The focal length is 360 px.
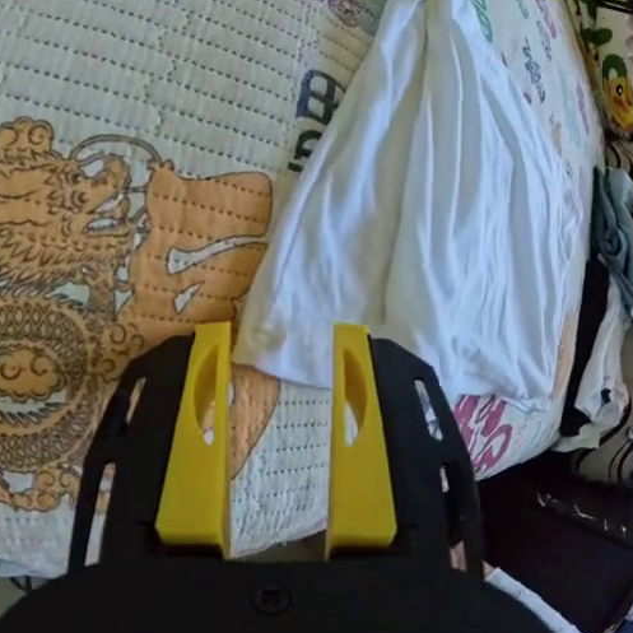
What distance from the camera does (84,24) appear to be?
0.284 ft

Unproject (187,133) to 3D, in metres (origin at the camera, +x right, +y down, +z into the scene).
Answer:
(-0.049, -0.072, 0.122)

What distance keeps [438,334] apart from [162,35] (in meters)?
0.200

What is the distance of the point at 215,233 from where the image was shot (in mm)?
136

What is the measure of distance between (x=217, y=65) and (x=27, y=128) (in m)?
0.079

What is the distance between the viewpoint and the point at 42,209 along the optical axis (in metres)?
0.095

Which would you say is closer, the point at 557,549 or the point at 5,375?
the point at 5,375

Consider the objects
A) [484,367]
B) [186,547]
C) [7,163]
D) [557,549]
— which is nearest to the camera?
[186,547]

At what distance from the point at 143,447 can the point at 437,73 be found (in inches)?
9.63

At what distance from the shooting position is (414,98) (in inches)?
7.26

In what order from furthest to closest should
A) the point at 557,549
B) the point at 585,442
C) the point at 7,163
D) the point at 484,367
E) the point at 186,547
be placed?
1. the point at 585,442
2. the point at 557,549
3. the point at 484,367
4. the point at 7,163
5. the point at 186,547

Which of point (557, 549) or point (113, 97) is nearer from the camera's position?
point (113, 97)

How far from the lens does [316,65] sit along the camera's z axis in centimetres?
14.9

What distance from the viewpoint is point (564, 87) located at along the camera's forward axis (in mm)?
429

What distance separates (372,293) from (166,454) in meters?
0.135

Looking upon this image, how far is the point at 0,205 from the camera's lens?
85mm

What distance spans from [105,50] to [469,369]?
11.22 inches

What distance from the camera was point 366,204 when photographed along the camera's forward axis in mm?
174

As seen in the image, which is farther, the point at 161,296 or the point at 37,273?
the point at 161,296

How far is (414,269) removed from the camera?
18.6cm

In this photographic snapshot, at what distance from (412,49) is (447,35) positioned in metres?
0.044

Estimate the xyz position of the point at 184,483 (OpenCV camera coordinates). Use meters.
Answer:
(-0.027, 0.035, 0.067)

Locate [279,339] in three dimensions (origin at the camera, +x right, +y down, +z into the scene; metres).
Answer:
(-0.016, 0.010, 0.152)
